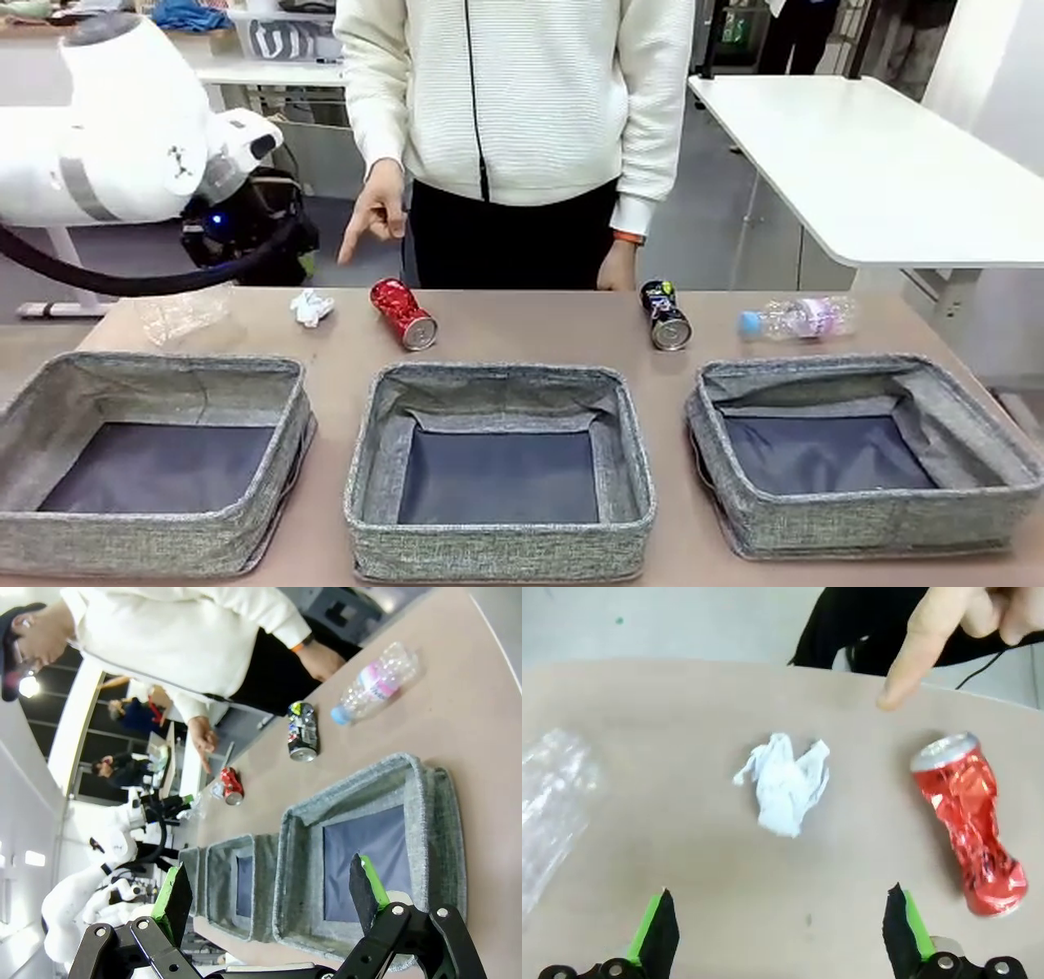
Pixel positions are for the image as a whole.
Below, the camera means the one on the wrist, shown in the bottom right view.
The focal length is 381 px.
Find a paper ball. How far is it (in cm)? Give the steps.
Position in the image: (783, 787)
Opposite edges: (749, 758), (820, 800)
Size in the image = sqrt((820 - 749)^2 + (800 - 758)^2) = 82 px
True size: about 5.1 cm
Distance = focal length * true size / size in the image = 381 * 5.1 / 82 = 23.7 cm
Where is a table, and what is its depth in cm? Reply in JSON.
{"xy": [680, 690], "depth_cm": 24.3}
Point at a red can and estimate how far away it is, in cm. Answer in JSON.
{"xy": [969, 827], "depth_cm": 22.6}
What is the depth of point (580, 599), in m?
1.04
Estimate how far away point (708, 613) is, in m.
1.07
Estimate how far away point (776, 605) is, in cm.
108.6
